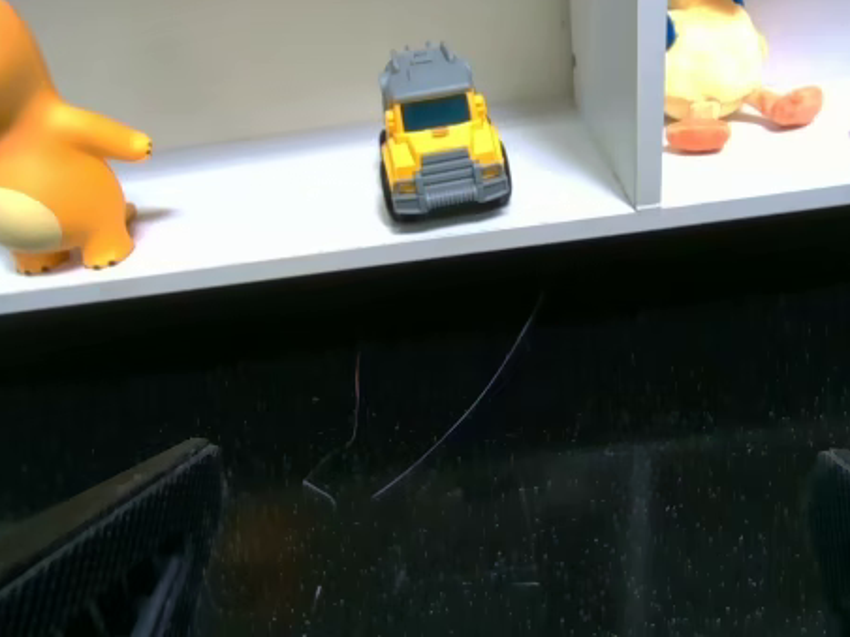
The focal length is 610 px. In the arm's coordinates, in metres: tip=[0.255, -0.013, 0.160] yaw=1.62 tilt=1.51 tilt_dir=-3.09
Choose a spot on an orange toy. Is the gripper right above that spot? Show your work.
Orange toy: at (32, 147)
Where the gripper would land: below the picture
Offset right in the picture ≈ -0.220 m
Offset up in the picture ≈ 0.201 m
Picture right, in the arm's axes = (cos(yaw), sin(yaw)) = (cos(1.62), sin(1.62)) = (-0.049, 0.999)
Picture up, in the arm's axes = (-sin(yaw), cos(yaw)) = (-0.999, -0.049)
Move = offset right * picture right + offset up * picture up = -0.220 * (-0.049, 0.999) + 0.201 * (-0.999, -0.049) = (-0.190, -0.230) m
Target = tip + move = (0.255, -0.013) + (-0.190, -0.230) = (0.065, -0.243) m
Distance to move = sqrt((-0.190)^2 + (-0.230)^2) = 0.298 m
Lined up (within 0.02 m)? 0.298 >= 0.02, so no
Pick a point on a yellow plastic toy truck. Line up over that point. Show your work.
Yellow plastic toy truck: at (446, 173)
Where the gripper would land: below the picture
Offset right in the picture ≈ -0.030 m
Offset up in the picture ≈ 0.209 m
Picture right, in the arm's axes = (cos(yaw), sin(yaw)) = (cos(1.62), sin(1.62)) = (-0.049, 0.999)
Picture up, in the arm's axes = (-sin(yaw), cos(yaw)) = (-0.999, -0.049)
Move = offset right * picture right + offset up * picture up = -0.030 * (-0.049, 0.999) + 0.209 * (-0.999, -0.049) = (-0.207, -0.040) m
Target = tip + move = (0.255, -0.013) + (-0.207, -0.040) = (0.048, -0.053) m
Distance to move = sqrt((-0.207)^2 + (-0.040)^2) = 0.211 m
Lined up already (within 0.02 m)? 0.211 >= 0.02, so no
